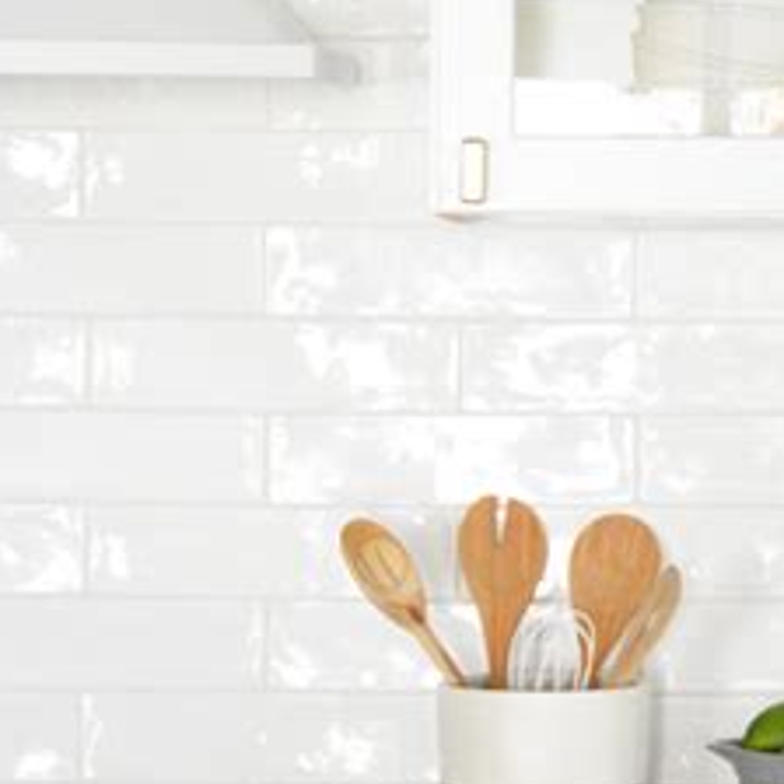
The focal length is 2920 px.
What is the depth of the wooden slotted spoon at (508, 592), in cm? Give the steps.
Edges: (502, 496), (502, 689)
True size across the view ≈ 16.5 cm
Apparent size = 689 − 496 = 193 px
Depth = focal length × true size ÷ apparent size = 2920 × 16.5 ÷ 193 = 249.6 cm
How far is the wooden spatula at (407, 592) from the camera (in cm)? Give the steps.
Edges: (351, 519), (460, 687)
True size across the view ≈ 17.1 cm
Apparent size = √((460 − 351)² + (687 − 519)²) = 200 px
Depth = focal length × true size ÷ apparent size = 2920 × 17.1 ÷ 200 = 249.7 cm
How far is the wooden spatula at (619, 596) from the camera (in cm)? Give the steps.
Edges: (655, 532), (588, 682)
True size across the view ≈ 14.1 cm
Apparent size = √((655 − 588)² + (682 − 532)²) = 164 px
Depth = focal length × true size ÷ apparent size = 2920 × 14.1 ÷ 164 = 251.0 cm
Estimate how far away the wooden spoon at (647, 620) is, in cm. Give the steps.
Edges: (680, 572), (607, 688)
True size across the view ≈ 11.9 cm
Apparent size = √((680 − 607)² + (688 − 572)²) = 137 px
Depth = focal length × true size ÷ apparent size = 2920 × 11.9 ÷ 137 = 253.6 cm
